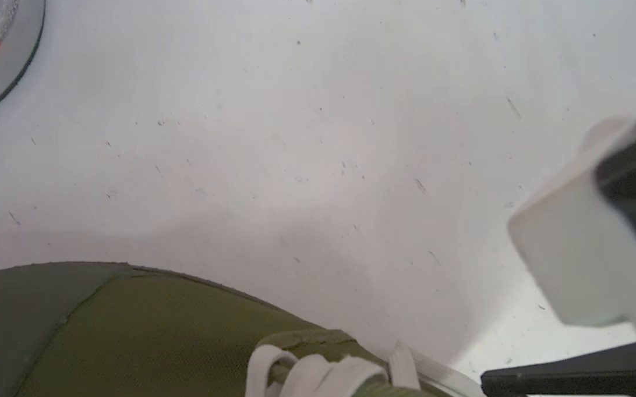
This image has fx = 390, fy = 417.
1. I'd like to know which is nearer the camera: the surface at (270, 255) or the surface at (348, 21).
The surface at (270, 255).
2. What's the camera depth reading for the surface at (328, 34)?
25.9 centimeters.
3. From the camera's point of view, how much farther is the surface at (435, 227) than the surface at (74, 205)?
7.6 centimeters.
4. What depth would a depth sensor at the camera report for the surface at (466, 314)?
23.2 centimeters.
